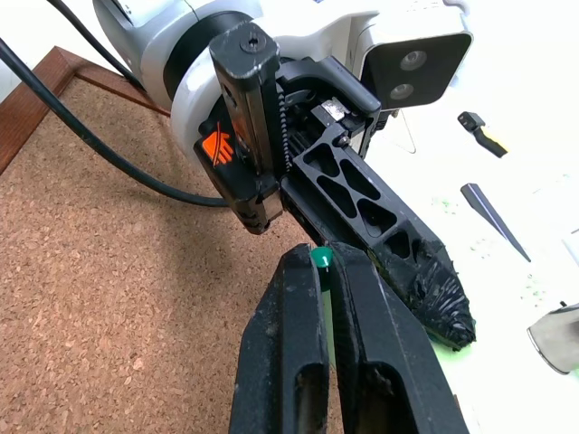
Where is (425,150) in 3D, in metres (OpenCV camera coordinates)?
(0.180, -0.089, 0.458)

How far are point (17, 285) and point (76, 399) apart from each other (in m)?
0.05

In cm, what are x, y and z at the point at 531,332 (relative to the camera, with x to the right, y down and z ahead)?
(23.2, 10.8, 33.4)

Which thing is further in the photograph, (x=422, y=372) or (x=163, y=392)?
(x=163, y=392)

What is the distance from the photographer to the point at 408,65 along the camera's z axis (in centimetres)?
13.3

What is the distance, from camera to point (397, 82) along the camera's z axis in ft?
0.46

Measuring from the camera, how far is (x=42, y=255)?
146mm

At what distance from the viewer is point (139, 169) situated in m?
0.20

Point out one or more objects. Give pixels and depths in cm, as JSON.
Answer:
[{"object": "green-headed pushpin", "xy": [321, 259], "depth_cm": 8.9}]

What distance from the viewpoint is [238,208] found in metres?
0.11

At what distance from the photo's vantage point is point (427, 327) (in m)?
0.10

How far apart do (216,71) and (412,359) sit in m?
0.08

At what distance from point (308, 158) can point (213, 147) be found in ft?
0.10

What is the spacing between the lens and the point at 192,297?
171 mm

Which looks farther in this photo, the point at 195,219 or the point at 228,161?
the point at 195,219

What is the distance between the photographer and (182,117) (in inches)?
4.62

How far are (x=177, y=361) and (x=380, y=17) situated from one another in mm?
158

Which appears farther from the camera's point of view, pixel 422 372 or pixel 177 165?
pixel 177 165
